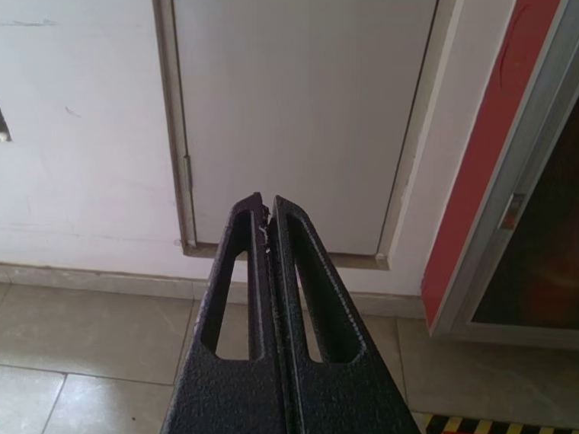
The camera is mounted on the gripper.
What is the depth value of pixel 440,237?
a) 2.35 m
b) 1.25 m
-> b) 1.25 m
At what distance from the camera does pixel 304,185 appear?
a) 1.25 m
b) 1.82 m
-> a) 1.25 m
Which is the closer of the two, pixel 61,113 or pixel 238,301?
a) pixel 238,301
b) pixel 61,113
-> b) pixel 61,113
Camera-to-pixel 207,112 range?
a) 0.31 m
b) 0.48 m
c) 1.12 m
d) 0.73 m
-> c) 1.12 m
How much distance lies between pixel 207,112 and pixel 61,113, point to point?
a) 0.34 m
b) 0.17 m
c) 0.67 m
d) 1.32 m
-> a) 0.34 m
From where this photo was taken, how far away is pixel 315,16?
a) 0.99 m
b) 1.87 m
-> a) 0.99 m
